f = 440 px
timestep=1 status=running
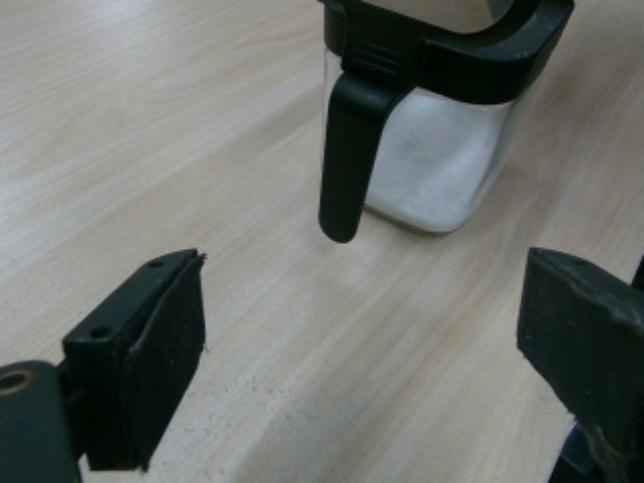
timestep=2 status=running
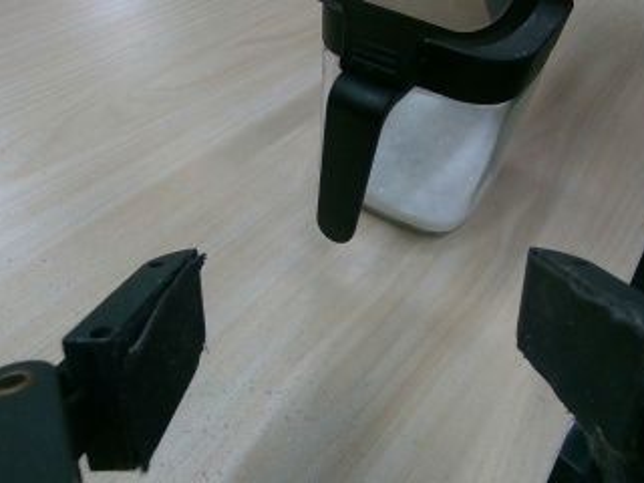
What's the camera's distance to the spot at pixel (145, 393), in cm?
7.1 cm.

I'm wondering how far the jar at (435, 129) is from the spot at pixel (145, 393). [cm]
12.5 cm.

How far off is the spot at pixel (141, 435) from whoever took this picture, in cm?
7.0 cm.

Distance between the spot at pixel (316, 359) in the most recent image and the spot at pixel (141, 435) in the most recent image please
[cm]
8.8 cm.

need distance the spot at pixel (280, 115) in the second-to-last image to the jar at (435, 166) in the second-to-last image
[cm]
11.2 cm.

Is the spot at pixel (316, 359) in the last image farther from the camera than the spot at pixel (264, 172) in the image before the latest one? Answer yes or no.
No.

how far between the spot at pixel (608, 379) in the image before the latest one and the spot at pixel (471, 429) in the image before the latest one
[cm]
7.9 cm.

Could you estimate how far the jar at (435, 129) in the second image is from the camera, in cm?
15.3 cm.

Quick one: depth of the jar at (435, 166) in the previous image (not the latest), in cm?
16.5 cm.

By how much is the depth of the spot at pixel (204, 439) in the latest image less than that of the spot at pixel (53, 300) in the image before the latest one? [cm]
2.9 cm.

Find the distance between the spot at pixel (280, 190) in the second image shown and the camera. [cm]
20.6 cm.

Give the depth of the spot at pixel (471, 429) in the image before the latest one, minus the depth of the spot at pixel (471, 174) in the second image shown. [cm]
-2.5 cm.

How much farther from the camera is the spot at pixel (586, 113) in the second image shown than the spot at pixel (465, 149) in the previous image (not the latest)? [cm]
10.2 cm.

